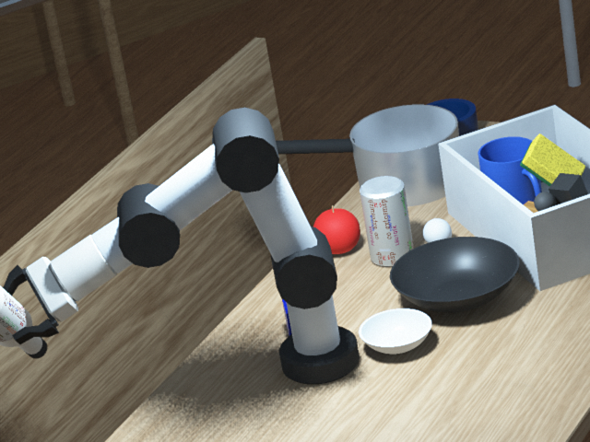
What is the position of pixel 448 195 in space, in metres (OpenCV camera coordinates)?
(0.234, -0.039, 3.544)

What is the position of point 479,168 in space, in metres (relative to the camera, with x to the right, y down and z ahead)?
(0.282, -0.079, 3.551)

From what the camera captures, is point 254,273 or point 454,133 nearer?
point 454,133

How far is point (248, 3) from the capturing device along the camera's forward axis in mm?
6068

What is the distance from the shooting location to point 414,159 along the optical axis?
357.0 cm

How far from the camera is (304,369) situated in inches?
125.05

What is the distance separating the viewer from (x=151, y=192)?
312.8 centimetres

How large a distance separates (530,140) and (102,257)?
736mm

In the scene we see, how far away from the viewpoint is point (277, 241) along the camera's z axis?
310.6cm

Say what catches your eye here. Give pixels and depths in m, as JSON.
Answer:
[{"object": "can", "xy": [386, 219], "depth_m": 3.406}]

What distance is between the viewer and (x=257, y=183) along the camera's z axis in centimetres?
304.7

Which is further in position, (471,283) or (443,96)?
(443,96)

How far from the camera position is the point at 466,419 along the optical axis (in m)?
3.052

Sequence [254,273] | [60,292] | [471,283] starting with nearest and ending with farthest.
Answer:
[60,292] < [471,283] < [254,273]

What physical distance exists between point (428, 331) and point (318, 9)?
111.46 inches

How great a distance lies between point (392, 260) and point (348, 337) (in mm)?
254

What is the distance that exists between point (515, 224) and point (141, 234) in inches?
22.22

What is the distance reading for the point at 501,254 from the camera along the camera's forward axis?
3.360 meters
